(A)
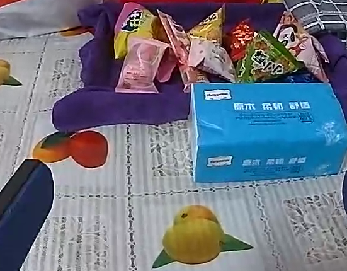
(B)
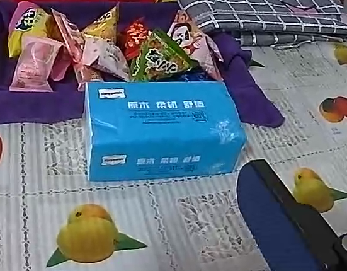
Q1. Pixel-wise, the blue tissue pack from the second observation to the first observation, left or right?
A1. Right.

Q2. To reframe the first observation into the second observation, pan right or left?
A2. Right.

